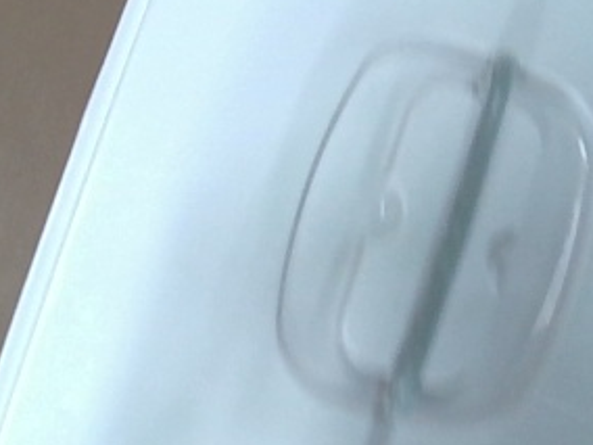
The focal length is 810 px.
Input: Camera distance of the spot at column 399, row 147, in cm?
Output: 26.2
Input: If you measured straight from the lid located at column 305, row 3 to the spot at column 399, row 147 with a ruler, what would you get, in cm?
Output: 5.5
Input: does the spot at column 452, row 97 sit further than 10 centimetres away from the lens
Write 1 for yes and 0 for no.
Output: 1
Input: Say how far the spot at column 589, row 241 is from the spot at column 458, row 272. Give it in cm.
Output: 4.7
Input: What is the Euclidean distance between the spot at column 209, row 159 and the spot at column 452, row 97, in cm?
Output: 8.2
